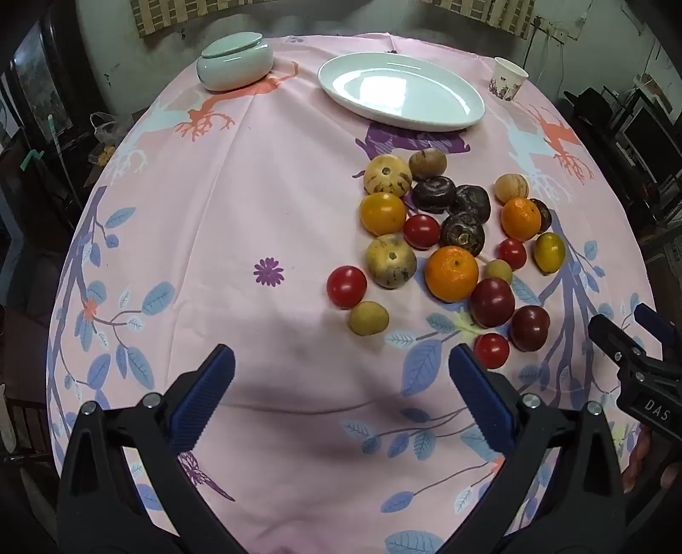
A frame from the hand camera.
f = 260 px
Tell me how far into the scene the paper cup sits, measured from the camera. (Unit: inches)

The paper cup is at a depth of 12.2 in.

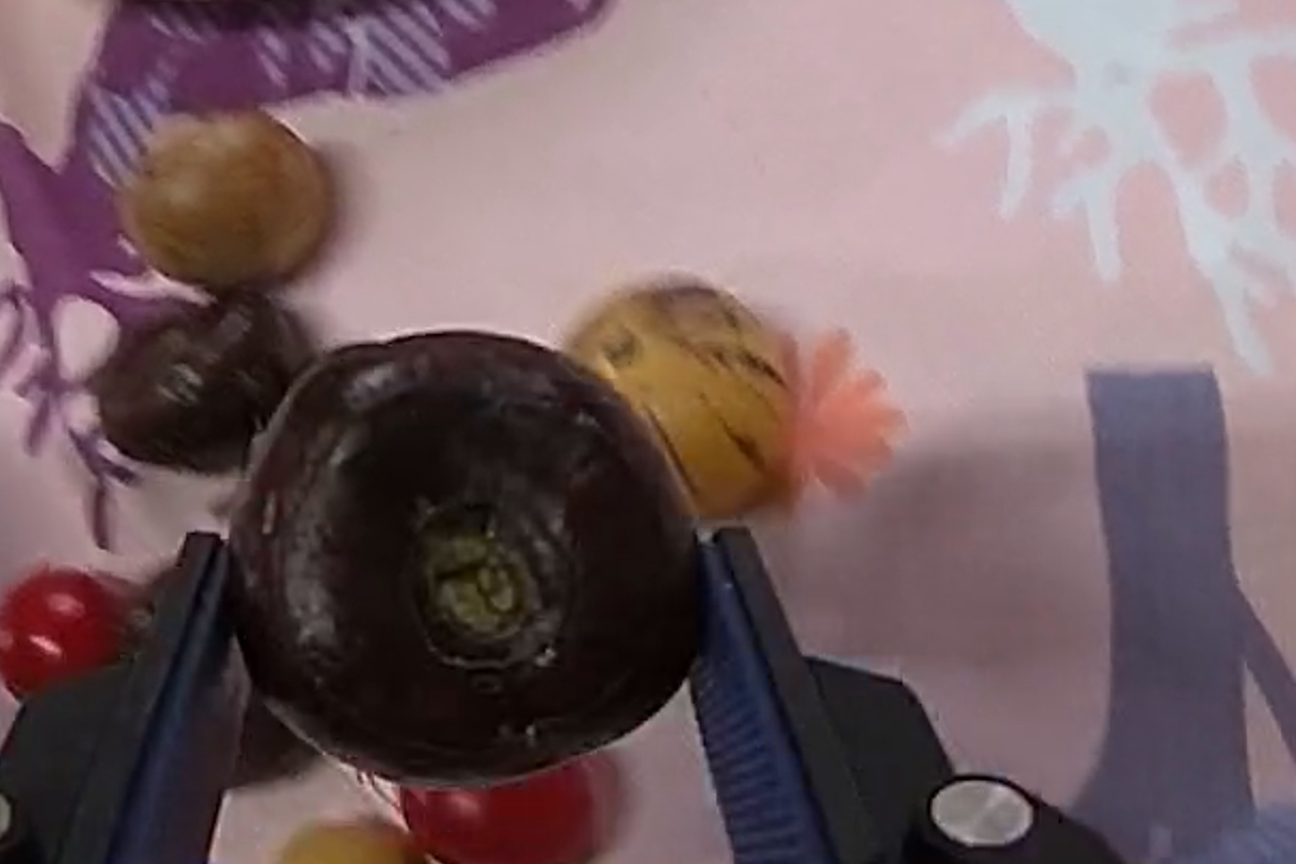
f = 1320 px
Tell me how far into the scene the small yellow fruit at (x=702, y=368) sits, measured from the camera. (Unit: inches)

The small yellow fruit at (x=702, y=368) is at a depth of 8.0 in.

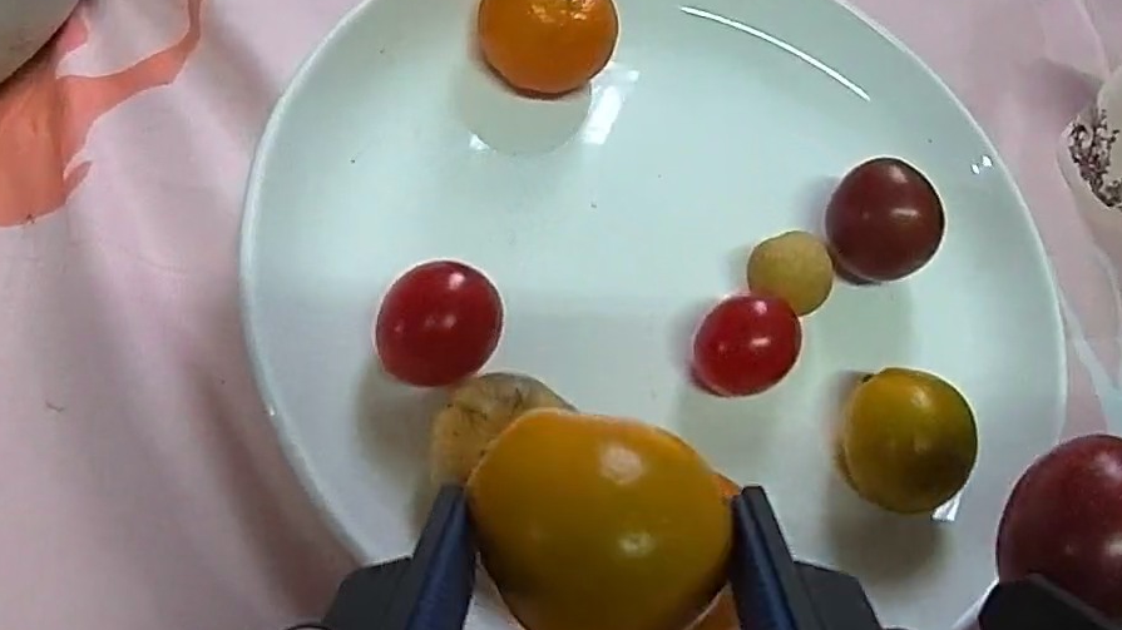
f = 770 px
Tell me how far into the scene the orange-yellow tomato at (x=601, y=521) sits, measured from the camera. (Unit: inches)

The orange-yellow tomato at (x=601, y=521) is at a depth of 4.1 in.

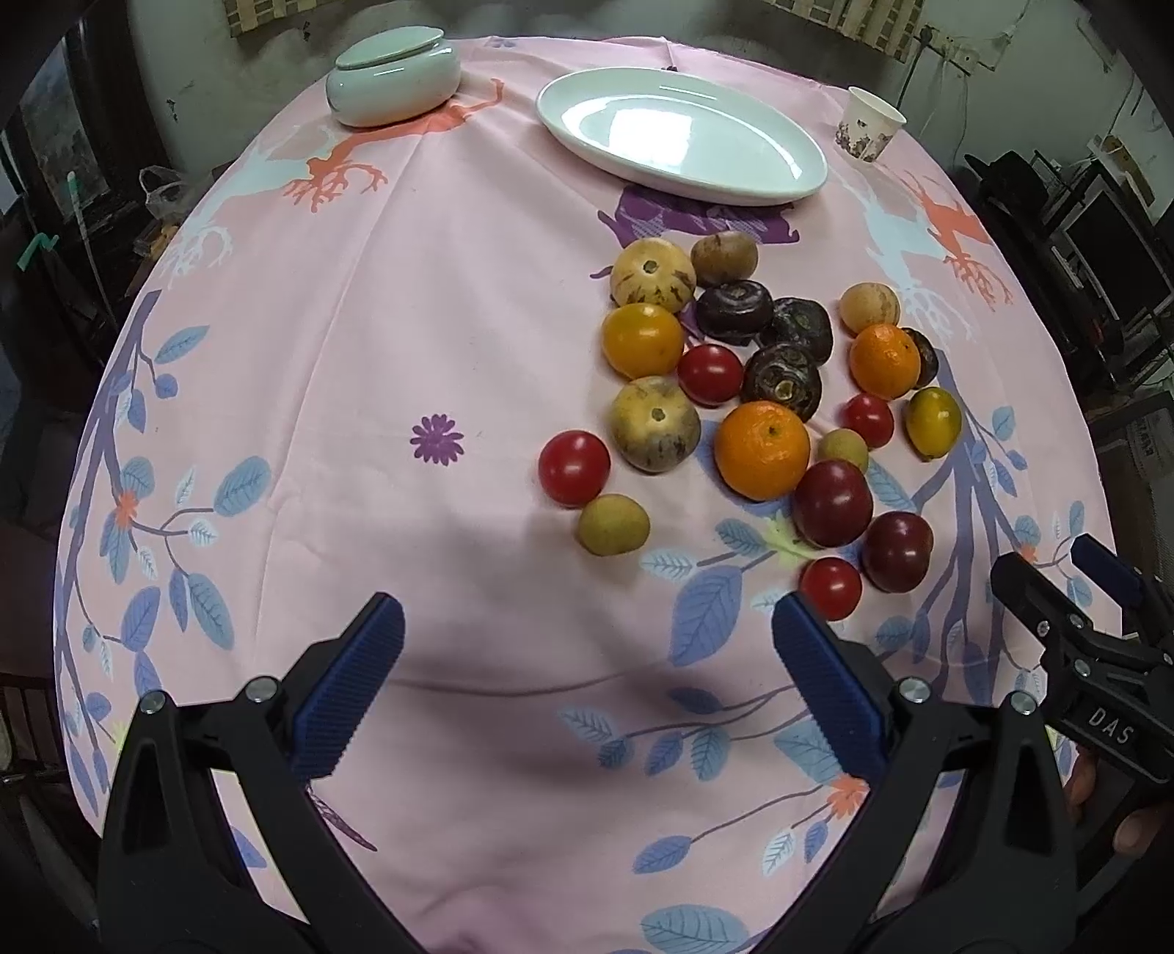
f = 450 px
Tell me how far into the scene the red tomato at (x=572, y=461) sits, measured from the camera. (Unit: inches)

The red tomato at (x=572, y=461) is at a depth of 7.1 in.

